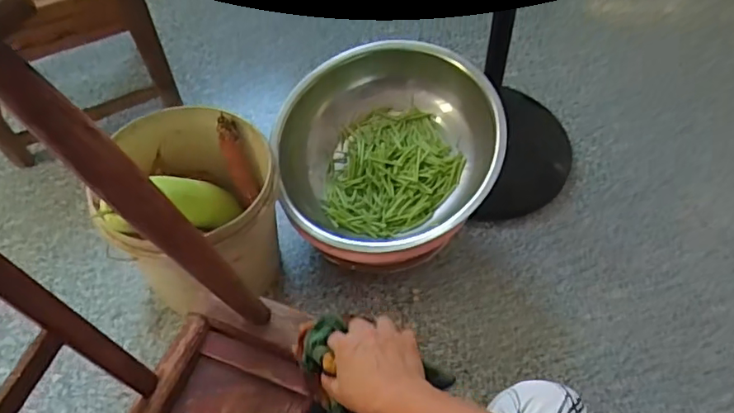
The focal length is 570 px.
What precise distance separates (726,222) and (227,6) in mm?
1191

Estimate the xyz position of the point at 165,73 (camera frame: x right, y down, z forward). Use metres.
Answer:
(-0.407, -0.269, 1.150)

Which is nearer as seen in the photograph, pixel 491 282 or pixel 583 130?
pixel 491 282

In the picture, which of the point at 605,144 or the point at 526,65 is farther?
the point at 526,65

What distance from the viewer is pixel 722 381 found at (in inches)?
35.99

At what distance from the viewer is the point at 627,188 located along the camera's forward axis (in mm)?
1137

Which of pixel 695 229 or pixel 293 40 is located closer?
pixel 695 229

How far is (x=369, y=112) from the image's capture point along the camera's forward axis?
3.370 feet

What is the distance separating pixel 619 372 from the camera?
0.920 m

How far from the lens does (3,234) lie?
1063 mm

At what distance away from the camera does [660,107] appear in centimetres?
127.0

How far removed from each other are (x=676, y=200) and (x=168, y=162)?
955mm

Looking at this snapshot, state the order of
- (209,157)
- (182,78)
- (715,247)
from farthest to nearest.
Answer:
1. (182,78)
2. (715,247)
3. (209,157)

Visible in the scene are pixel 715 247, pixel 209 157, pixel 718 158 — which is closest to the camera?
pixel 209 157

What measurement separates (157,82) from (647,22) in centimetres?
119.3

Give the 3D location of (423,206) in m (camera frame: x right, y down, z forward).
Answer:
(0.093, -0.001, 0.934)

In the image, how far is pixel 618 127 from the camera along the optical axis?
1228mm

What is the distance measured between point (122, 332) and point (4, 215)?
35.9 cm

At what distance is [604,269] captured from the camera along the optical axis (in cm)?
102.4

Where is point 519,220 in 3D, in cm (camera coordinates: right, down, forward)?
(29.2, 2.8, 108.9)

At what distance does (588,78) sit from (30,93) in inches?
47.00

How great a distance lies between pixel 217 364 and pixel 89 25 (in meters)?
0.732

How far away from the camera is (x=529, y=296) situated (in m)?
0.993
